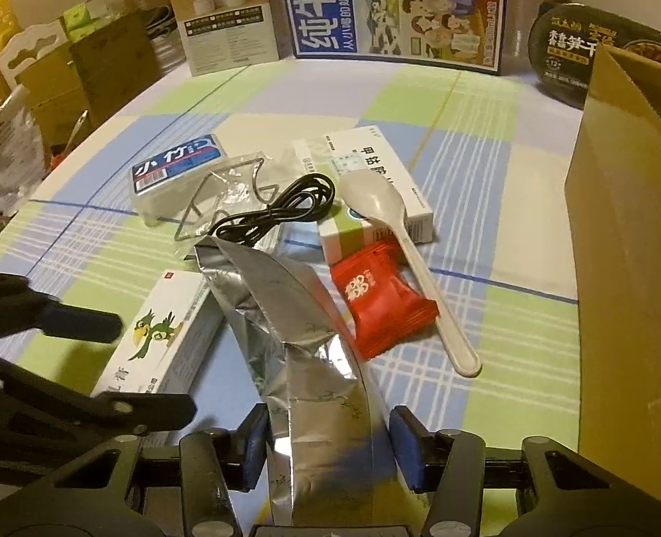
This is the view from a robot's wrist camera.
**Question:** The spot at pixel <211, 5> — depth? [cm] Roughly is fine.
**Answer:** 45cm

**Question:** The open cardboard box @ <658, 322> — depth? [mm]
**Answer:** 105mm

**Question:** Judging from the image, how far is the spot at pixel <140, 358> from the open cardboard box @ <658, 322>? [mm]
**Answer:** 227mm

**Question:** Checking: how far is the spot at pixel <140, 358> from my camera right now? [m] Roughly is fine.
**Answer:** 0.19m

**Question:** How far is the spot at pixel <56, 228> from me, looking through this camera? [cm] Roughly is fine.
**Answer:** 33cm

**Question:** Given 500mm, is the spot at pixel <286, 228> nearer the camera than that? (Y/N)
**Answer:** Y

